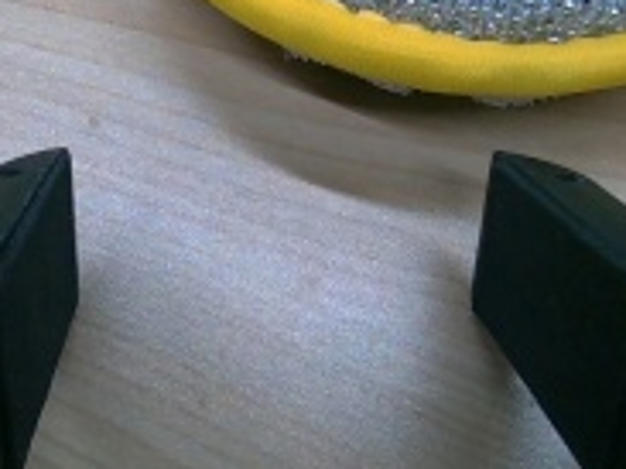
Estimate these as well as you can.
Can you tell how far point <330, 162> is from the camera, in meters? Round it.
Its depth is about 0.12 meters.
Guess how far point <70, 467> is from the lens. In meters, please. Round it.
That's 0.10 meters.
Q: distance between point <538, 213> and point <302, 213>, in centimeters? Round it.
4 centimeters
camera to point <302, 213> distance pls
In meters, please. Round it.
Maybe 0.12 meters.
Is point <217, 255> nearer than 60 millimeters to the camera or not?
No.
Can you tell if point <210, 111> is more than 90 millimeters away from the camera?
Yes.
